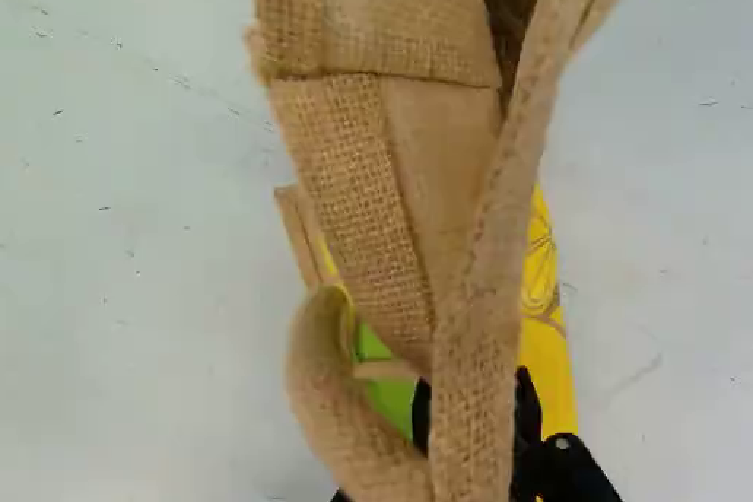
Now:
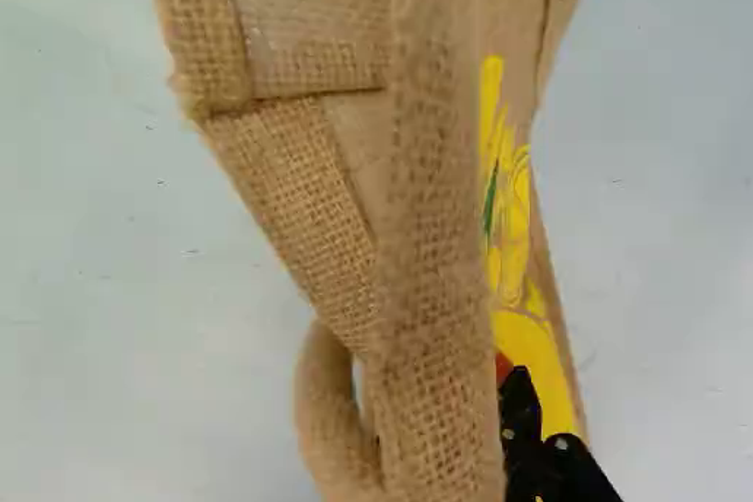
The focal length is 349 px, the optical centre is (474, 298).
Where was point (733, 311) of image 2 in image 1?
out of view
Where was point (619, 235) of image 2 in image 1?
[710, 186]
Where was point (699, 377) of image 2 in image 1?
out of view
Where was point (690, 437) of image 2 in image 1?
out of view
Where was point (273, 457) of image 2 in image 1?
[228, 482]
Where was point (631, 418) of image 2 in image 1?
[705, 442]
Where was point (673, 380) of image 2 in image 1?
out of view
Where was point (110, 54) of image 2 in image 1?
out of view
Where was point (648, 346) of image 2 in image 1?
[738, 347]
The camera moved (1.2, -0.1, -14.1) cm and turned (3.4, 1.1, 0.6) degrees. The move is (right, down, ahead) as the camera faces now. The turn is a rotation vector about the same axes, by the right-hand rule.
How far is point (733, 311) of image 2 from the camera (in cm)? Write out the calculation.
Same point in image 1: out of view, so can't triangulate
Depth by eye ≈ 47.4 cm
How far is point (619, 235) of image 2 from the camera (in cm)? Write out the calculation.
Same point in image 1: (710, 186)
Lens distortion: small
Corrected for the turn = (710, 186) rotated by (-3.4, -1.1, -0.6) degrees = (695, 207)
Disparity in x = 695 − 619 = 76 px
Pixels from centre = 695 − 474 = 221 px
Depth = (focal length × move right − pixels from centre × move ahead) ÷ disparity = (349 × 1.2 − 221 × (-14.1)) ÷ 76 = (418.8 − (-3116.1)) ÷ 76 = 3534.9 ÷ 76 = 46.5 cm
